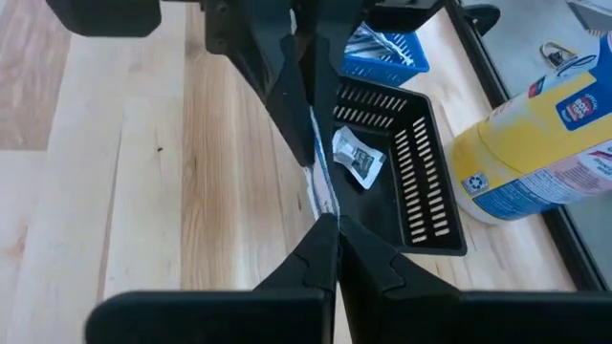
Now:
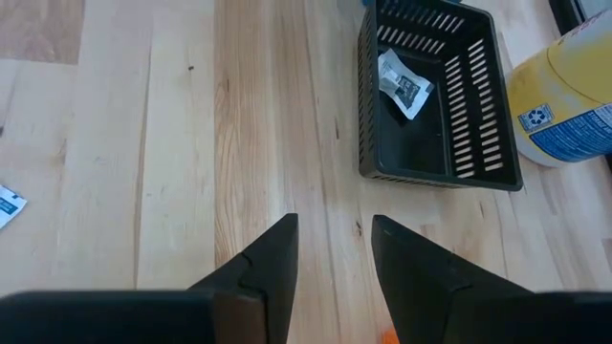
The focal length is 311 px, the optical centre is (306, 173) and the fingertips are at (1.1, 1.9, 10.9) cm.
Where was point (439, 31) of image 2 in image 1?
[387, 109]
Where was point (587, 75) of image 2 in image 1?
[510, 150]
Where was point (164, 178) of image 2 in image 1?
[129, 259]
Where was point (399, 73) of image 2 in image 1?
[354, 146]
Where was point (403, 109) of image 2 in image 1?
[359, 180]
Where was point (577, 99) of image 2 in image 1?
[505, 170]
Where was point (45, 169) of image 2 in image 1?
[1, 260]
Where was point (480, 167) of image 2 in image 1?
[431, 232]
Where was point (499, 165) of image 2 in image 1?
[446, 231]
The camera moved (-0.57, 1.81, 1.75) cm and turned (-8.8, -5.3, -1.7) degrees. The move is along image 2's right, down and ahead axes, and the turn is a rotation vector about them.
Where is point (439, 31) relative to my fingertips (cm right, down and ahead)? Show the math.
Match in image 1: (387, 109)
Lens distortion: small, but there's too little parallax to triangulate reliably
Depth ≈ 26.7 cm
Right of the camera = (x - centre x) * depth / focal length = (439 - 306) * 26.7 / 311 = 11.4 cm
Down from the camera = (y - centre y) * depth / focal length = (31 - 173) * 26.7 / 311 = -12.2 cm
From the fingertips = (right, down, depth) - fingertips = (11.4, -12.2, 26.7) - (1.1, 1.9, 10.9) = (10.3, -14.1, 15.8) cm
Would closing now pinch that exact spot? no
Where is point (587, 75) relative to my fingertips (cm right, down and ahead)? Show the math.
Match in image 1: (510, 150)
Lens distortion: small
With the camera's turn undone = (510, 150) rotated by (8.8, 5.3, 1.7) degrees = (561, 105)
Disparity in y = 105 - 75 = 30 px
Pixels from centre = 105 - 173 = -68 px
Depth = (focal length * move down - pixels from centre * move ahead) / disparity = (311 * 1.81 - (-68) * 1.75) / 30 = (562.91 - (-119)) / 30 = 681.91 / 30 = 22.7 cm
Right of the camera ≈ 20.7 cm
Down from the camera ≈ -7.3 cm
From the fingertips = (right, down, depth) - fingertips = (20.7, -7.3, 22.7) - (1.1, 1.9, 10.9) = (19.6, -9.2, 11.8) cm
Would closing now pinch that exact spot? no
